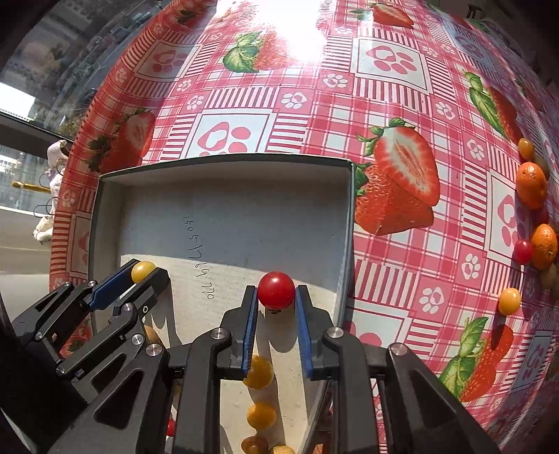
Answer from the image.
In this image, the depth of the surface at [118, 229] is roughly 17.2 cm.
The distance from the surface at [254, 168] to the surface at [288, 388] is 14.7 cm.
From the surface at [408, 300] to the surface at [384, 337] it is 2.9 cm.
